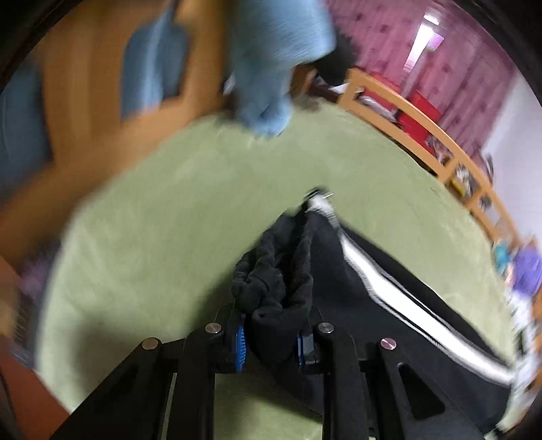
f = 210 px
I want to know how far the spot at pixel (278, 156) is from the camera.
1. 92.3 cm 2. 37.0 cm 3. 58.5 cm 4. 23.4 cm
2
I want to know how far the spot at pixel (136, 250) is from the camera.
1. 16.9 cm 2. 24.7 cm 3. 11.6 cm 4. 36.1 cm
1
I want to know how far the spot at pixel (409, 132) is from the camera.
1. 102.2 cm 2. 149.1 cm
2
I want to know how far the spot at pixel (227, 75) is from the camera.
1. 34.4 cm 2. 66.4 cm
1
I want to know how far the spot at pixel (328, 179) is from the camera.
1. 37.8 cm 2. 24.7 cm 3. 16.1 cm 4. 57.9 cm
1
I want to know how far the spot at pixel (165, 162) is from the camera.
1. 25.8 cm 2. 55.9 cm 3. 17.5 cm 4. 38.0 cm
1
